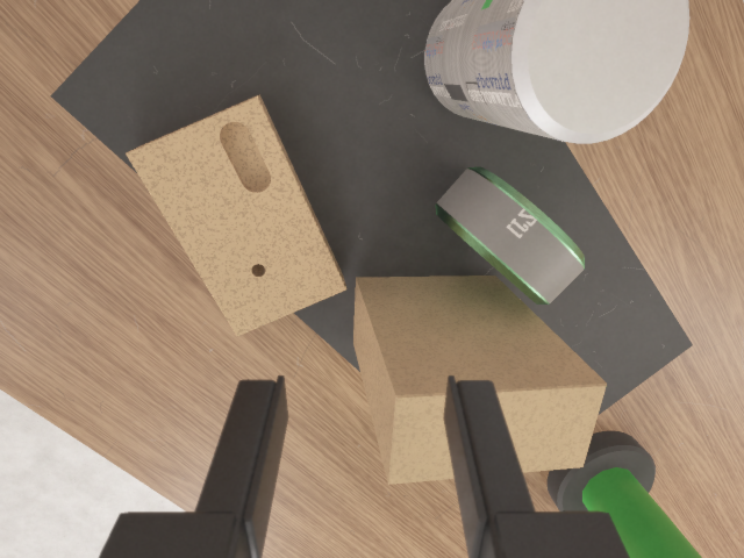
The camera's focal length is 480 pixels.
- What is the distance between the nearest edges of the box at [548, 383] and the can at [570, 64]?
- 10 cm
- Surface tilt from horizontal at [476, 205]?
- 62°
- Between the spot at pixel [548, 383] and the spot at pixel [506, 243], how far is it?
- 7 cm
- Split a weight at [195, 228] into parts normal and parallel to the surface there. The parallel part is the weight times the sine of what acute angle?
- 0°
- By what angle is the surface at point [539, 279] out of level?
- 9°
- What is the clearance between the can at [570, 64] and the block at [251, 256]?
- 9 cm
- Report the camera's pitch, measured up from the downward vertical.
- 25°
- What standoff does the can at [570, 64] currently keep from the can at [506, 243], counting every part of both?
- 2 cm
